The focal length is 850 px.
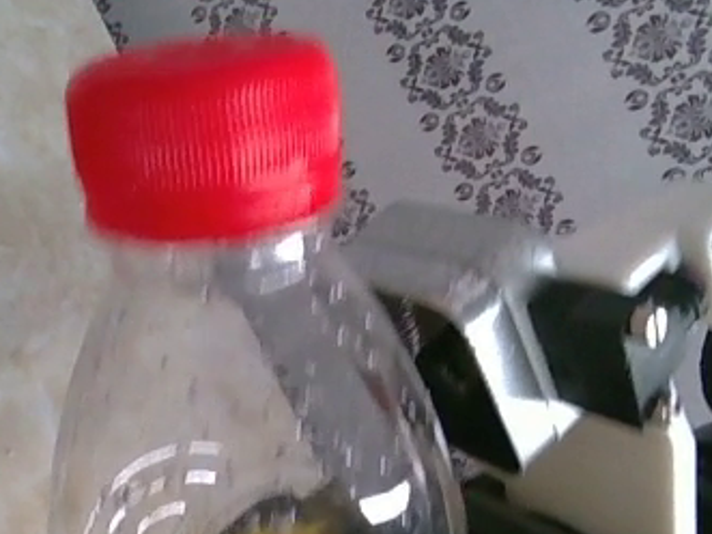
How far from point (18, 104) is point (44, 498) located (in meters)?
0.265

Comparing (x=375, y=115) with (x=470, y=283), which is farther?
(x=375, y=115)

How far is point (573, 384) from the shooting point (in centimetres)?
14.7

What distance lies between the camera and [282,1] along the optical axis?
2.331 feet

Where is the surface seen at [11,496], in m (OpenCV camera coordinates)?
(-0.171, 0.113, 0.394)

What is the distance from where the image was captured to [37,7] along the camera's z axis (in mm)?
610

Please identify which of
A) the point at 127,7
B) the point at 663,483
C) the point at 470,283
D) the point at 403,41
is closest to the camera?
the point at 470,283

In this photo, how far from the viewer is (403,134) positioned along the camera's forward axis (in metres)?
0.691

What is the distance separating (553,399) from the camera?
15.0cm

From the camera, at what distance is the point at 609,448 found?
16.1cm

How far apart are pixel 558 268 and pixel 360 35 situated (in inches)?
22.86

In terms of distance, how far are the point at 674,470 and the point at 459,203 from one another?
0.532 m

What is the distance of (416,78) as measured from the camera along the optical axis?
68.2cm

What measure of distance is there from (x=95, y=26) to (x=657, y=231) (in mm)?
611

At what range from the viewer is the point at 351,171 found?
27.93 inches

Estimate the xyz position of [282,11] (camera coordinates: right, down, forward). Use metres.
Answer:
(-0.061, -0.205, 0.712)

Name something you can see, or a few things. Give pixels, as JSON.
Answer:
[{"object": "red cap", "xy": [207, 143]}]

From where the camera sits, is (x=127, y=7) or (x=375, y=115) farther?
(x=127, y=7)
